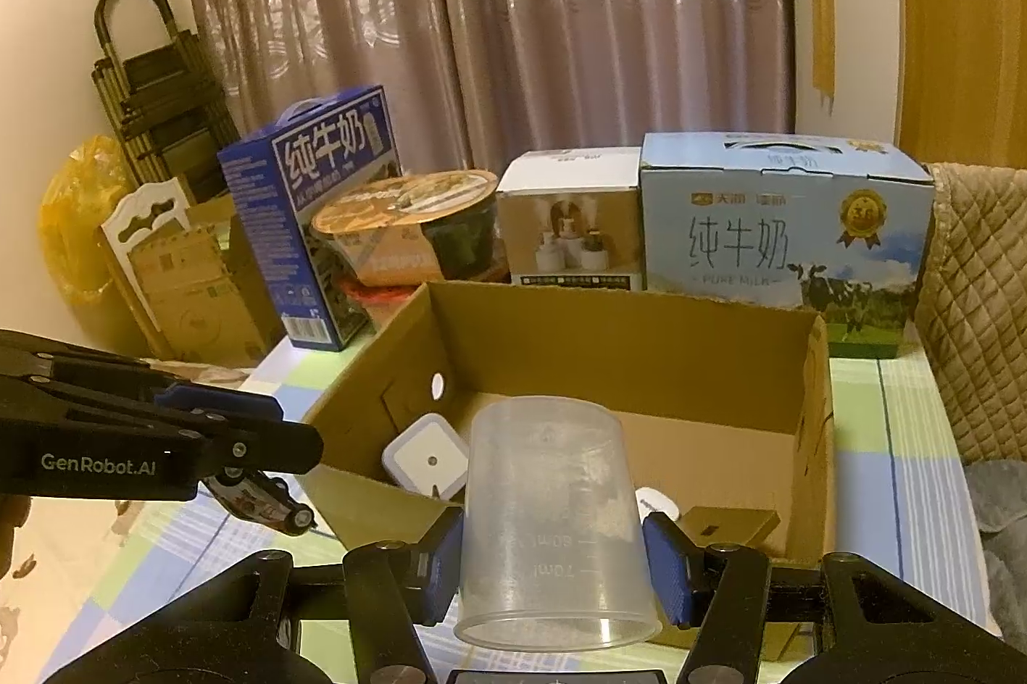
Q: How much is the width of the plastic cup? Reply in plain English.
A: The true width of the plastic cup is 1.7 inches.
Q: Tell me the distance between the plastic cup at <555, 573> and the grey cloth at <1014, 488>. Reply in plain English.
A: The real-world distance between the plastic cup at <555, 573> and the grey cloth at <1014, 488> is approximately 30.0 inches.
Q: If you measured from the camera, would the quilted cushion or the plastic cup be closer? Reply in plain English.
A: Of the quilted cushion and the plastic cup, the shallower in depth is the plastic cup.
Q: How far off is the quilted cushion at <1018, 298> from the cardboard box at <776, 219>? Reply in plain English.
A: The estimated distance from the quilted cushion at <1018, 298> to the cardboard box at <776, 219> is 14.0 inches.
